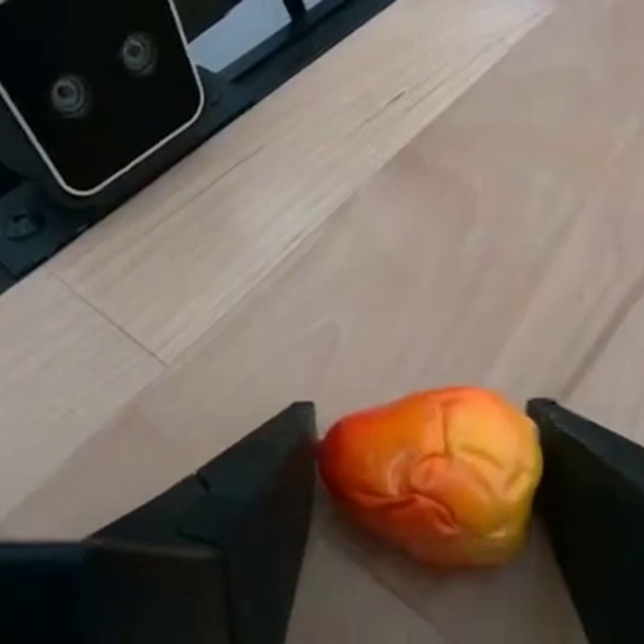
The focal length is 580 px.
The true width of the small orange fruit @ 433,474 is 35 mm.
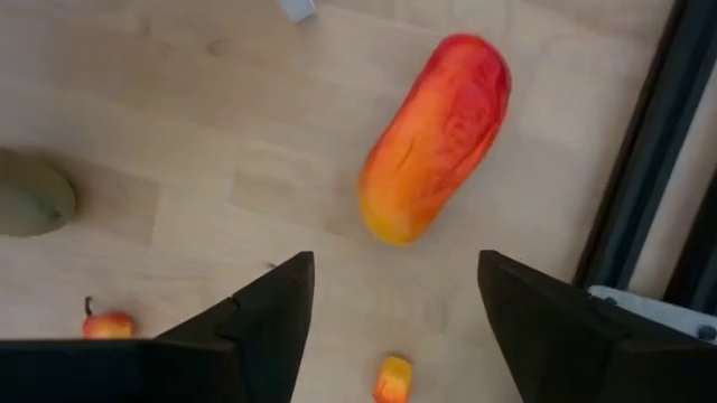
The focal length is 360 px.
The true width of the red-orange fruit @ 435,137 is 50 mm.
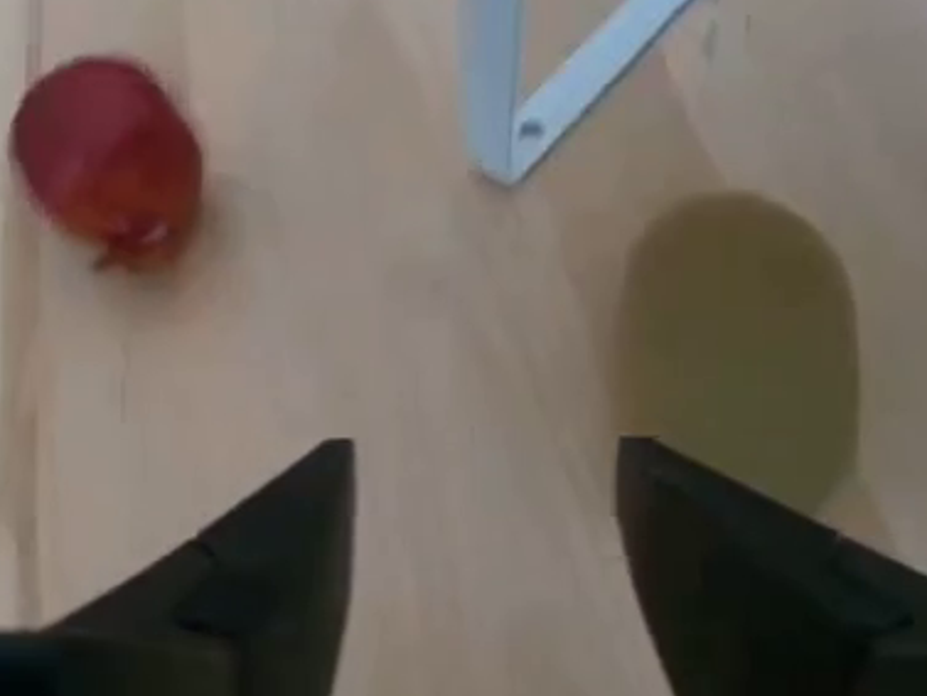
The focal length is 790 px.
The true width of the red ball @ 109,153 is 40 mm.
